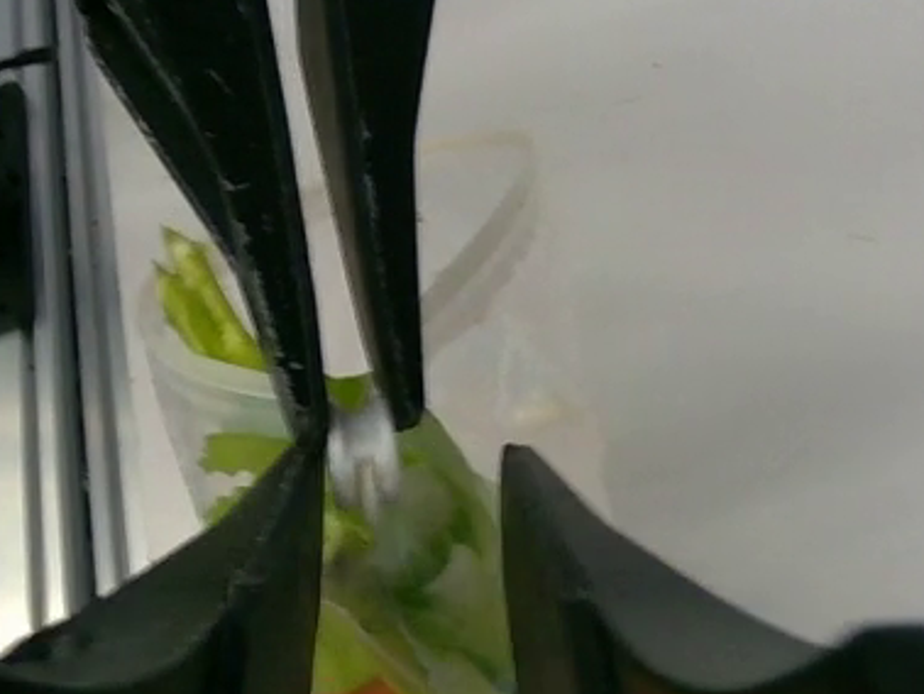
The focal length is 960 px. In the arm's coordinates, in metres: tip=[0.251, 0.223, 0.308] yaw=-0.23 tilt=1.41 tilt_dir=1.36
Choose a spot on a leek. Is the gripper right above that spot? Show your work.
Leek: at (209, 326)
Going straight down, the gripper lands at: (411, 464)
Gap right in the image ≈ -0.035 m
Gap up in the image ≈ 0.029 m
Image right, in the arm's axes = (cos(yaw), sin(yaw)) = (cos(-0.23), sin(-0.23)) = (0.974, -0.228)
Image up, in the arm's axes = (-sin(yaw), cos(yaw)) = (0.228, 0.974)
Move = gap right × image right + gap up × image up = -0.035 × (0.974, -0.228) + 0.029 × (0.228, 0.974) = (-0.027, 0.036) m
Target = tip + move = (0.251, 0.223) + (-0.027, 0.036) = (0.224, 0.259) m
Distance to move = √((-0.027)² + 0.036²) = 0.045 m
Lined up (within 0.02 m)? 0.045 ≥ 0.02, so no
